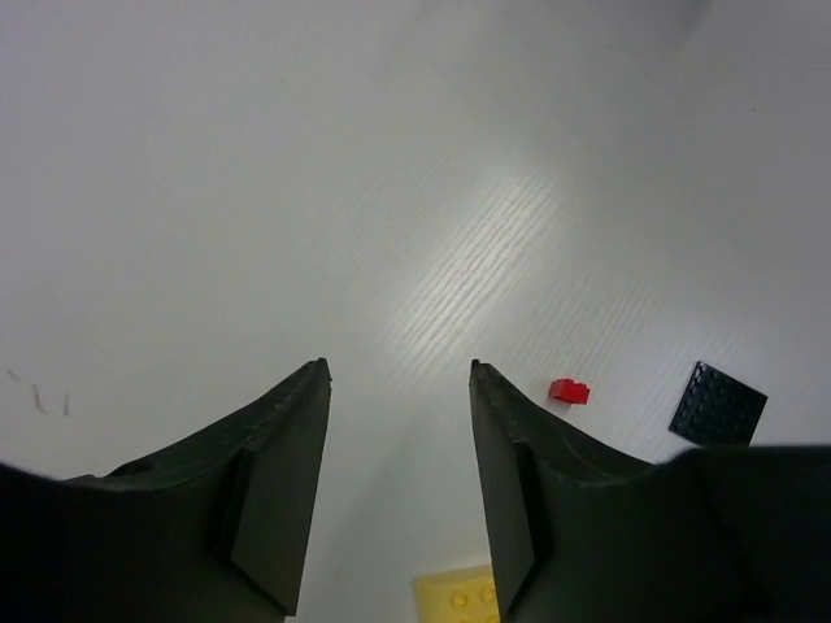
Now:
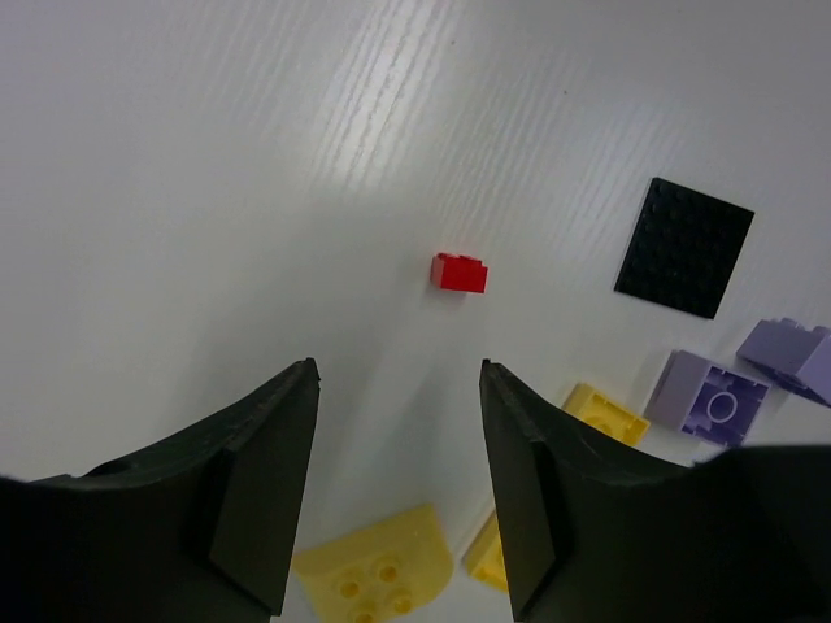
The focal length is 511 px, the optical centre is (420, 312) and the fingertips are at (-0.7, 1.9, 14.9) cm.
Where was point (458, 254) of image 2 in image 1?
[569, 382]
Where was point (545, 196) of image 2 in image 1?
[627, 358]
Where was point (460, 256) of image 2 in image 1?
[573, 380]
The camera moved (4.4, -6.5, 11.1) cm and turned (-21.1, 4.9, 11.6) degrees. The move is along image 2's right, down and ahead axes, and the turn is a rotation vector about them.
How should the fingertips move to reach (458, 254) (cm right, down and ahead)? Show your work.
Match in image 1: (569, 382)
Lens distortion: small
Without the rotation = (569, 382) rotated by (21.1, -4.9, -11.6) degrees = (518, 165)
Parallax in y = 165 - 254 = -89 px
Pixels from centre = 165 - 312 = -147 px
Depth = (focal length · move down - pixels from centre · move ahead) / parallax = (511 · (-6.5) - (-147) · 11.1) / (-89) = (-3321.5 - (-1631.7)) / (-89) = -1689.8 / (-89) = 19.0 cm
Right of the camera = (x - centre x) · depth / focal length = (458 - 420) · 19.0 / 511 = 1.4 cm
Down from the camera = (y - centre y) · depth / focal length = (254 - 312) · 19.0 / 511 = -2.2 cm
From the fingertips = (right, down, depth) - fingertips = (1.4, -2.2, 19.0) - (-0.7, 1.9, 14.9) = (2.1, -4.1, 4.1) cm
Would closing now pinch that exact spot? no
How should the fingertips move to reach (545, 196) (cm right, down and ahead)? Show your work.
Match in image 1: (627, 358)
Lens distortion: small
Without the rotation = (627, 358) rotated by (21.1, -4.9, -11.6) degrees = (572, 129)
Parallax in y = 129 - 196 = -67 px
Pixels from centre = 129 - 312 = -183 px
Depth = (focal length · move down - pixels from centre · move ahead) / parallax = (511 · (-6.5) - (-183) · 11.1) / (-67) = (-3321.5 - (-2031.3)) / (-67) = -1290.2 / (-67) = 19.3 cm
Right of the camera = (x - centre x) · depth / focal length = (545 - 420) · 19.3 / 511 = 4.7 cm
Down from the camera = (y - centre y) · depth / focal length = (196 - 312) · 19.3 / 511 = -4.4 cm
From the fingertips = (right, down, depth) - fingertips = (4.7, -4.4, 19.3) - (-0.7, 1.9, 14.9) = (5.4, -6.3, 4.4) cm
Would closing now pinch that exact spot? no
